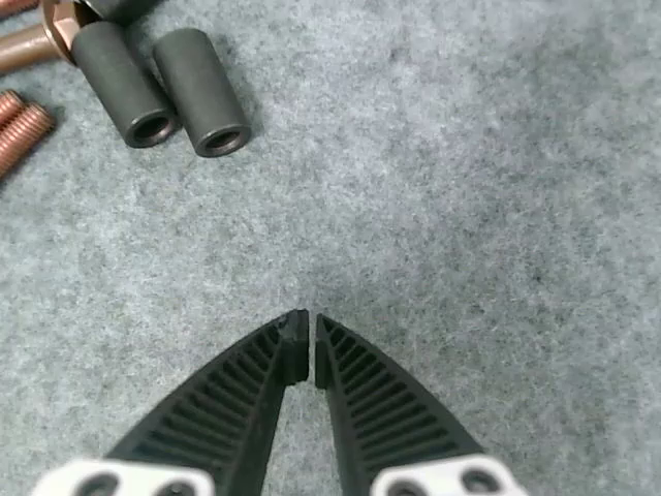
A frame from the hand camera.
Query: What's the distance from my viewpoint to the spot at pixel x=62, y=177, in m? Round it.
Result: That's 0.15 m.
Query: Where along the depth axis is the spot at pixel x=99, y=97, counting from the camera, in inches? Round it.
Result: Its depth is about 5 in.
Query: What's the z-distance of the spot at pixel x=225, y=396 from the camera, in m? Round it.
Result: The spot at pixel x=225, y=396 sits about 0.10 m away.
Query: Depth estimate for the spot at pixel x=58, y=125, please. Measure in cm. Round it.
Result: The camera is 15 cm from the spot at pixel x=58, y=125.
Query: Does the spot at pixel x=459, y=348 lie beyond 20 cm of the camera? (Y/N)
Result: N
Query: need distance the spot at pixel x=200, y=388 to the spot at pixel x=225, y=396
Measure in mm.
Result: Close to 6 mm.
